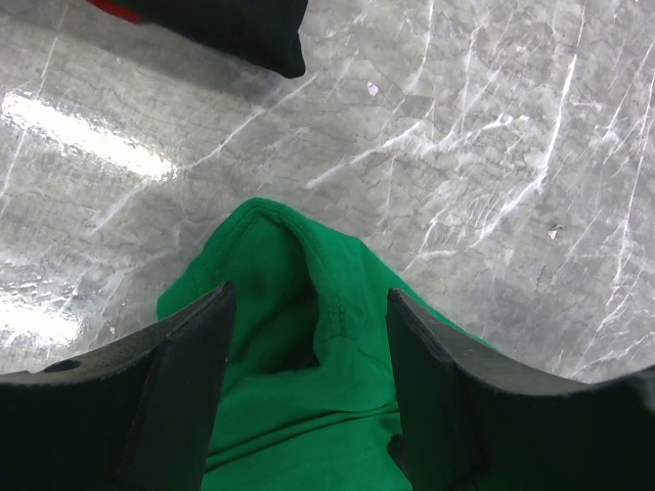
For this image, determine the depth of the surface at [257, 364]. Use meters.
I'd estimate 0.194 m.

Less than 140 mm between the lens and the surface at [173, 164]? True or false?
false

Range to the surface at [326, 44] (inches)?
It's about 8.1 in away.

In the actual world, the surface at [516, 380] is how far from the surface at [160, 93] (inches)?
The distance is about 7.0 in.

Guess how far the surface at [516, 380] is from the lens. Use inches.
It's about 2.6 in away.

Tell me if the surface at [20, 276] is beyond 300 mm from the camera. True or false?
false

